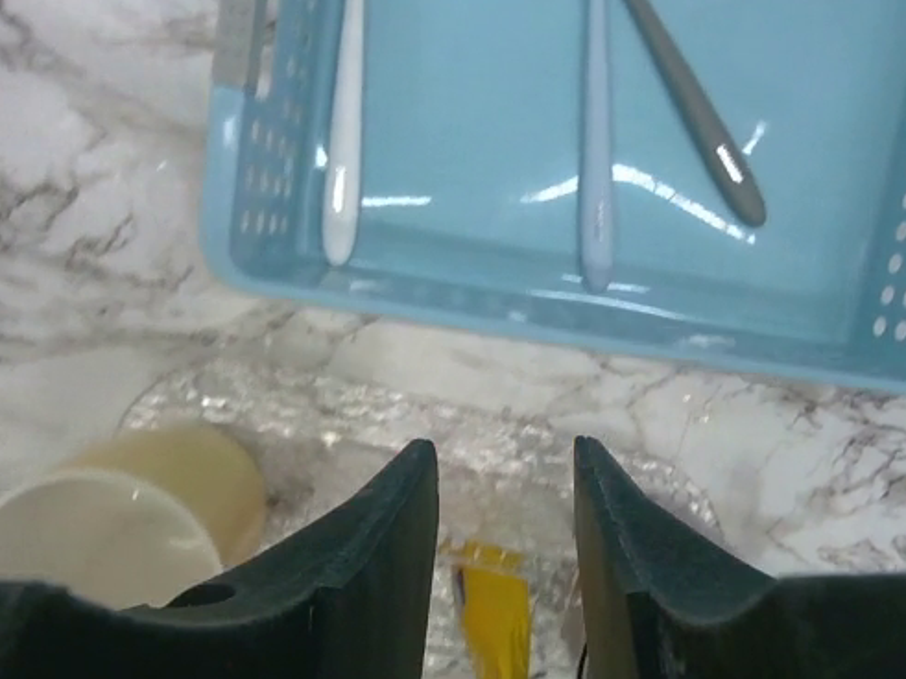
Looking at the picture, is the thin pale blue brush at pixel x=593, y=102 to the right or to the left of the fingertips? Right.
In the image, does the gripper appear to the left of the thin grey brush at pixel x=676, y=54? Yes.
